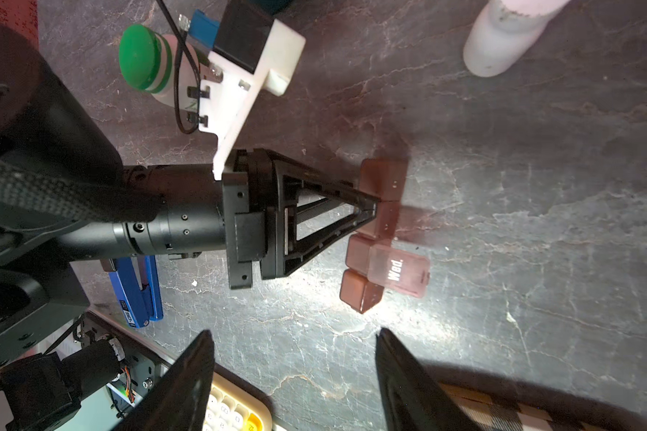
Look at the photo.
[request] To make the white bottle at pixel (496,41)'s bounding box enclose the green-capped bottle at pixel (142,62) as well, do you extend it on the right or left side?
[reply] Left
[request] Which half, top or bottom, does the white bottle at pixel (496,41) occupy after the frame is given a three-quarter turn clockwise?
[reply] Top
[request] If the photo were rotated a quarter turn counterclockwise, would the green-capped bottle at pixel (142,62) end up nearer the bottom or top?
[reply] Bottom
